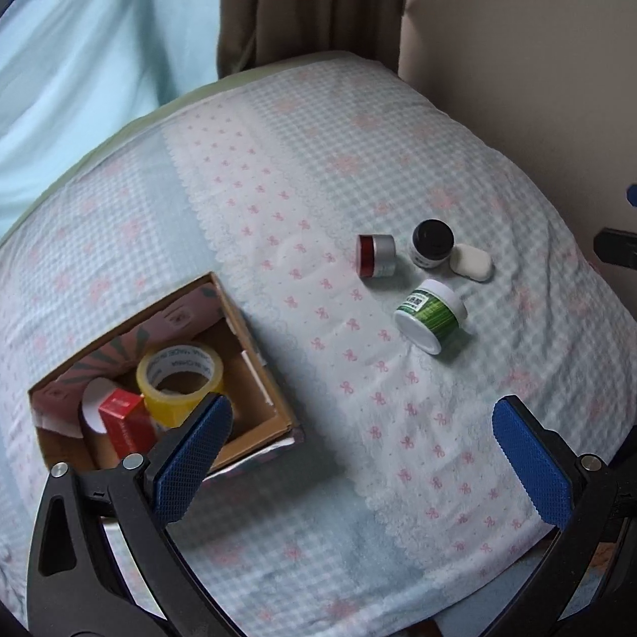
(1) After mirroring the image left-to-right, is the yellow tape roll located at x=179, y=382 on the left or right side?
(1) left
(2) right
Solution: (2) right
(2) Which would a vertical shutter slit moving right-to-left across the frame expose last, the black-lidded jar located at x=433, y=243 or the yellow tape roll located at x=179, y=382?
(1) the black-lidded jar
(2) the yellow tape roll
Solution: (2) the yellow tape roll
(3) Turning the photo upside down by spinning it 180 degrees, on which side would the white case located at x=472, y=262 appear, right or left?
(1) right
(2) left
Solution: (2) left
